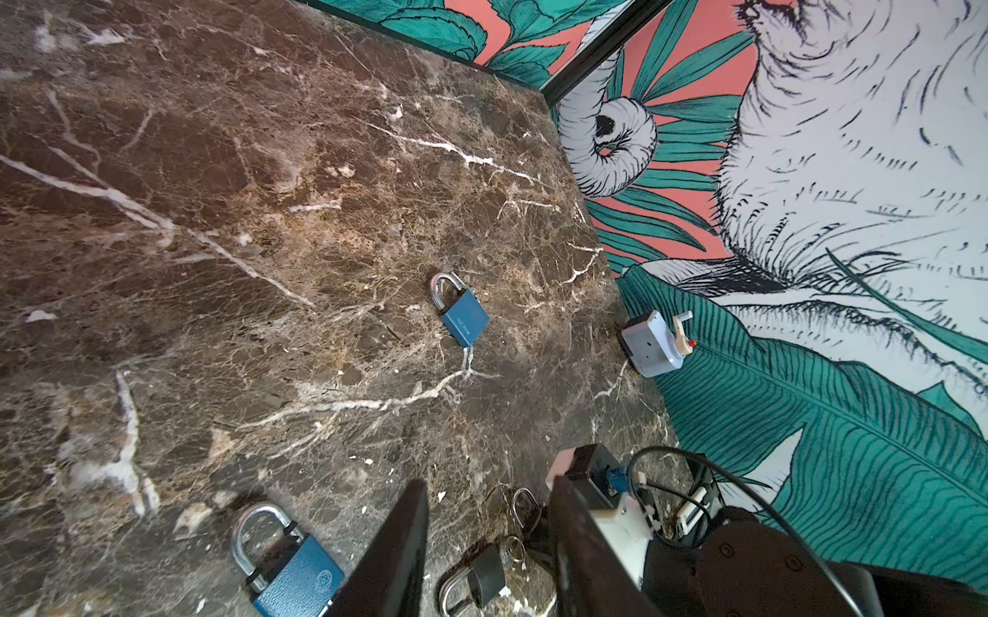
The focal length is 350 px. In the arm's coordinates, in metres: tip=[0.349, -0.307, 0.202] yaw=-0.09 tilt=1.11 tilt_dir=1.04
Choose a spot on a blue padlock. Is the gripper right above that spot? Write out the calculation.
Blue padlock: pixel (300, 592)
Spot straight below the gripper: (286, 493)
Offset right in the picture: about 0.015 m
Offset up in the picture: about -0.047 m
Picture right, in the arm's axes = (cos(yaw), sin(yaw)) = (cos(-0.09), sin(-0.09)) = (0.996, -0.090)
Picture up, in the arm's axes = (-sin(yaw), cos(yaw)) = (0.090, 0.996)
Move = offset right * picture right + offset up * picture up = 0.015 * (0.996, -0.090) + (-0.047) * (0.090, 0.996) = (0.011, -0.048) m
Target = tip + move = (0.349, -0.307) + (0.011, -0.048) = (0.360, -0.355) m
Distance to move = sqrt(0.011^2 + (-0.048)^2) = 0.049 m
Lined up (within 0.02 m)? 0.049 >= 0.02, so no
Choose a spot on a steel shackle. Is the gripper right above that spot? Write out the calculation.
Steel shackle: pixel (262, 508)
Spot straight below the gripper: (286, 493)
Offset right in the picture: about -0.013 m
Offset up in the picture: about -0.007 m
Picture right, in the arm's axes = (cos(yaw), sin(yaw)) = (cos(-0.09), sin(-0.09)) = (0.996, -0.090)
Picture up, in the arm's axes = (-sin(yaw), cos(yaw)) = (0.090, 0.996)
Move = offset right * picture right + offset up * picture up = -0.013 * (0.996, -0.090) + (-0.007) * (0.090, 0.996) = (-0.014, -0.006) m
Target = tip + move = (0.349, -0.307) + (-0.014, -0.006) = (0.335, -0.313) m
Distance to move = sqrt((-0.014)^2 + (-0.006)^2) = 0.015 m
Lined up (within 0.02 m)? 0.015 < 0.02, so yes
